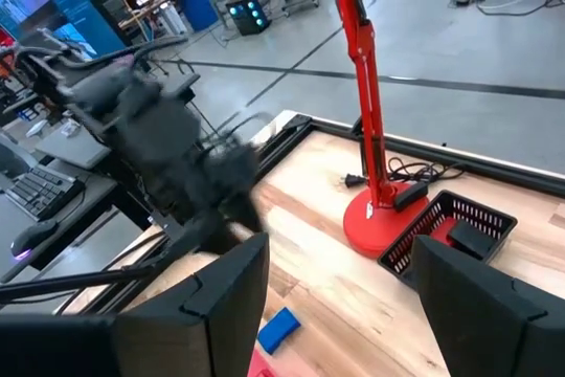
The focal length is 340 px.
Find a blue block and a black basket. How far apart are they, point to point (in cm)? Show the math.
Blue block: at (280, 326), depth ≈ 50.2 cm
Black basket: at (450, 205), depth ≈ 51.0 cm
Difference in the image plane ≈ 31.1 cm
Depth difference = 51.0 - 50.2 = 0.8 cm
Straight-line distance = √(difference in the image plane² + depth difference²) = √(31.1² + 0.8²) = 31.1 cm
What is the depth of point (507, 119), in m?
1.856
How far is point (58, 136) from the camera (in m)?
1.241
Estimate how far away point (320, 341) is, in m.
0.478
